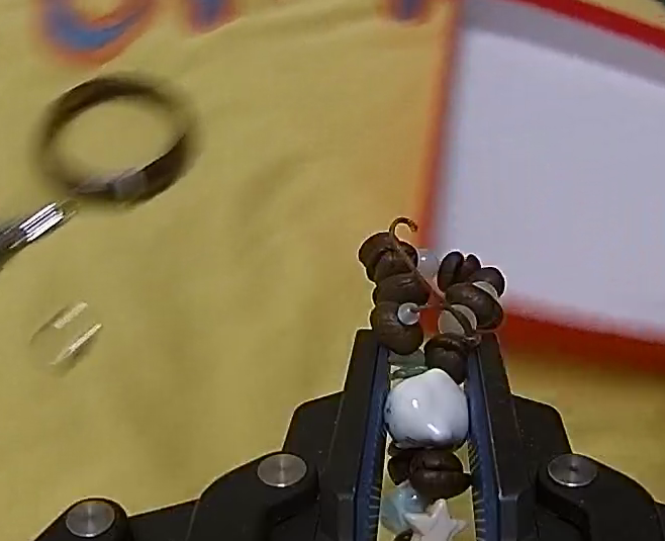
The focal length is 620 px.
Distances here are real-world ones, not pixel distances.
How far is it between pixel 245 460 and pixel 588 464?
15.7 centimetres

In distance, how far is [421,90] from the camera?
0.314m

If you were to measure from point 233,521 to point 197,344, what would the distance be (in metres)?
0.167

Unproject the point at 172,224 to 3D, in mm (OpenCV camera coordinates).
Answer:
(-69, -18, 260)

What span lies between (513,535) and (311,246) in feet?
0.652

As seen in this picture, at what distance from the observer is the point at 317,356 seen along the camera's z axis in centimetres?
24.0

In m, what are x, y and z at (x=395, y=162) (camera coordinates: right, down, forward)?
(0.030, -0.051, 0.291)

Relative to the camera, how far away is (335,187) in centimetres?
27.9

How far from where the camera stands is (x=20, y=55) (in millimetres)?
294

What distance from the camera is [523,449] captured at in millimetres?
85

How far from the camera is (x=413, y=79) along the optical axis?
1.044 ft

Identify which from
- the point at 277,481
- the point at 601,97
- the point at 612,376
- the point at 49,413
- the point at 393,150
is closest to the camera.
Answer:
the point at 277,481

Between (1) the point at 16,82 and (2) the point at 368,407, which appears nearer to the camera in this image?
(2) the point at 368,407

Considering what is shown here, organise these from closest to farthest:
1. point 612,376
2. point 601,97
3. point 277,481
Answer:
point 277,481 → point 612,376 → point 601,97

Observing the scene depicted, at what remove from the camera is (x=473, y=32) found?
1.108ft

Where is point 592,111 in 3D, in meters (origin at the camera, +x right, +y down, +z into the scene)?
(0.147, -0.088, 0.322)

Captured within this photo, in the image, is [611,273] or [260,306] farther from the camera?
[611,273]

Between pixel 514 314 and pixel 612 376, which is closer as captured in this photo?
pixel 514 314

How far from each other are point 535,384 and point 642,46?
8.78 inches

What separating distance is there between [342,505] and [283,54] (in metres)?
0.280

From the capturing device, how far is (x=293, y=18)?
330 millimetres

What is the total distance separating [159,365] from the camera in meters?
0.229

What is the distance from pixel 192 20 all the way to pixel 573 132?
8.70 inches
